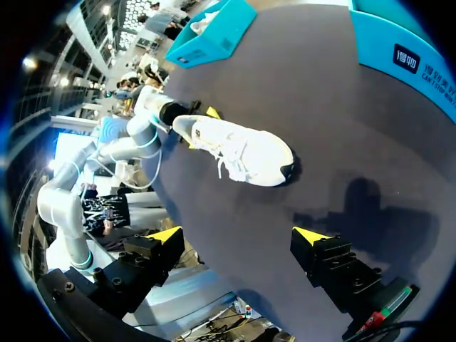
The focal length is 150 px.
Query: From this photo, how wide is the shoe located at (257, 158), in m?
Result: 0.084 meters
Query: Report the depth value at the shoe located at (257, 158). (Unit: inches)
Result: 9.4 inches
